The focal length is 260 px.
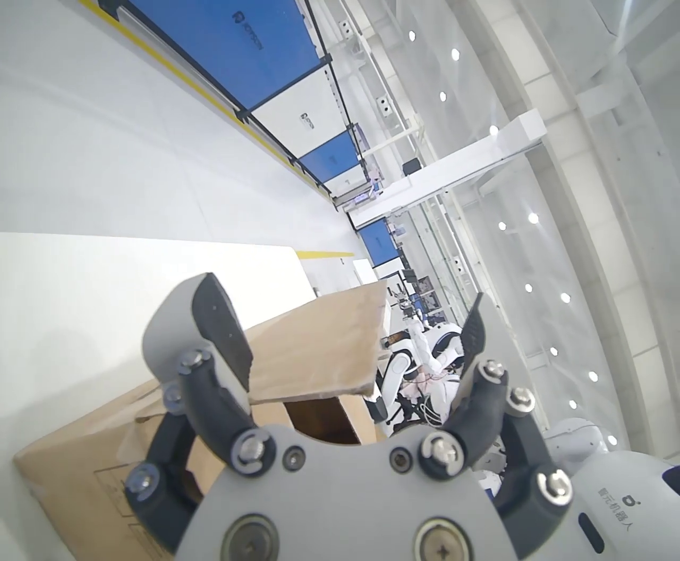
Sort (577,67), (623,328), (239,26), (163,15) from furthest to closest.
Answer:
1. (623,328)
2. (577,67)
3. (239,26)
4. (163,15)

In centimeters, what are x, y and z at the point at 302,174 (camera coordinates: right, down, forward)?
(-76.6, -183.1, 436.1)

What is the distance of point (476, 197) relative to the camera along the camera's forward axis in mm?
6206

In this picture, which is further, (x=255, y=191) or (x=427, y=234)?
(x=427, y=234)

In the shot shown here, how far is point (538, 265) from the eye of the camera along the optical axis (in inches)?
213.48

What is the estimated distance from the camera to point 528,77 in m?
3.516

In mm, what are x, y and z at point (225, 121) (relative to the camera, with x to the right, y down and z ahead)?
(-1156, -1509, 2341)

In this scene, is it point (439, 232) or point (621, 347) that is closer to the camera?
point (621, 347)

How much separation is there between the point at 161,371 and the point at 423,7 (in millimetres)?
6800

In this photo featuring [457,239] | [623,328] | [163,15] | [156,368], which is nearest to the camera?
[156,368]

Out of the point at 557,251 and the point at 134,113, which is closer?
the point at 134,113

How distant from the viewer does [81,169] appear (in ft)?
3.014

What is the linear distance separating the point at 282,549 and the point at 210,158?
2.307m

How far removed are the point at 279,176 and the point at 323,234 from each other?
1.140 metres

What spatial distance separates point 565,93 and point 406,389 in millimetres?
4799

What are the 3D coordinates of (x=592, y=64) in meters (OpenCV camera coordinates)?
(3.283, -2.894, 2.932)

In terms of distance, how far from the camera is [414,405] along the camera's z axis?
2.704 metres

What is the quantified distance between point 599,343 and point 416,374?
5.136 metres

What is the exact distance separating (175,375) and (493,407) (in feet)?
0.319

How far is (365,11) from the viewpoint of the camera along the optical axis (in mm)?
5094

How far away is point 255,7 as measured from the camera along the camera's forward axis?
67.52 inches

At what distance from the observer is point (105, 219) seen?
3.094 feet

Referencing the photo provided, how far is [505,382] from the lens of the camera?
75 mm
